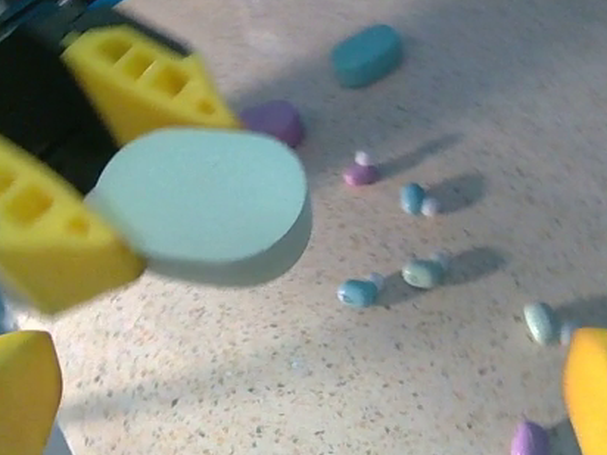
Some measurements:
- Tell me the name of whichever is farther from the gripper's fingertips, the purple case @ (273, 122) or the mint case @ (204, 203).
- The purple case
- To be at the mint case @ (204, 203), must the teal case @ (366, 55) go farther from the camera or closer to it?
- Closer
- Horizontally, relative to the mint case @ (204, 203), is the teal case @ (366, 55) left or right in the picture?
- Right
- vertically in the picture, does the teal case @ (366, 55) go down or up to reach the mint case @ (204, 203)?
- Down
